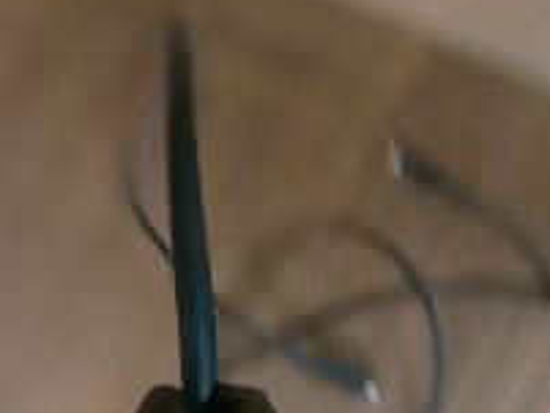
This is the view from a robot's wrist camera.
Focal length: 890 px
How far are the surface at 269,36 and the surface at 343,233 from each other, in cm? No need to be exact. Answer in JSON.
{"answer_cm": 11}
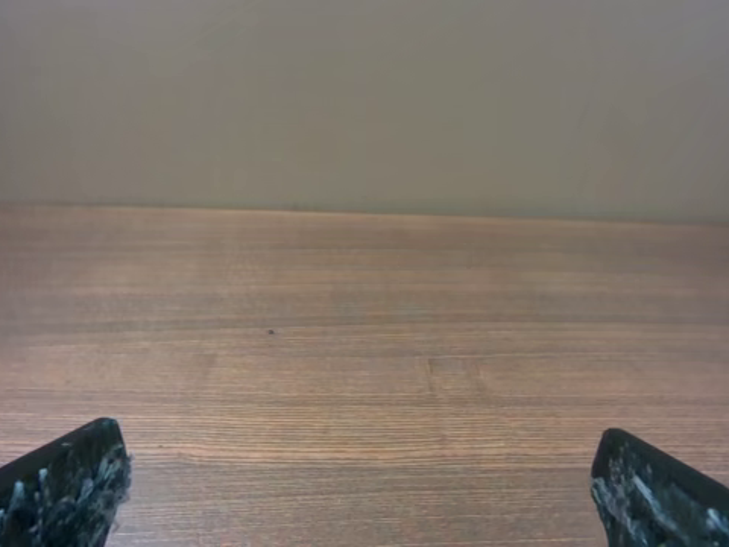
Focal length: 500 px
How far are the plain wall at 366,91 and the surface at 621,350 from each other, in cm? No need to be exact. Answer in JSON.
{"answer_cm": 38}
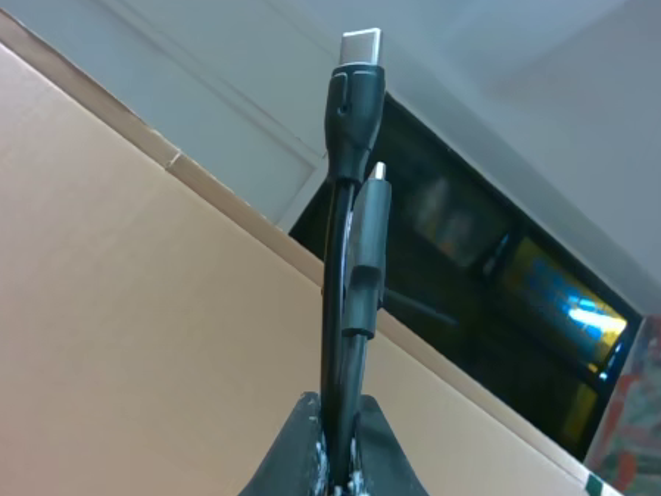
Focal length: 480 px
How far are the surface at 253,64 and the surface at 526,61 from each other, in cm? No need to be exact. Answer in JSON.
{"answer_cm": 129}
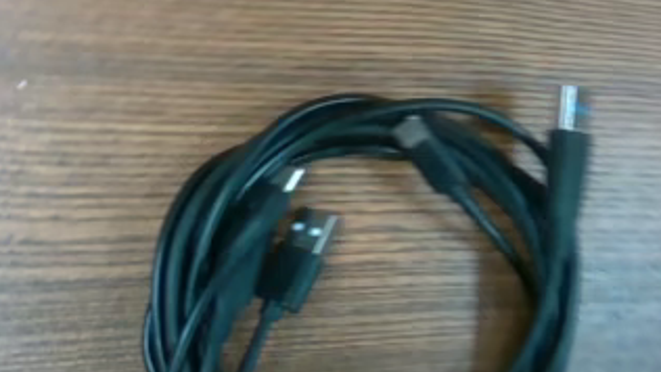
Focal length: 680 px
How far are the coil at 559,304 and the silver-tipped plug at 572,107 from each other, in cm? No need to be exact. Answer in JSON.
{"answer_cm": 6}
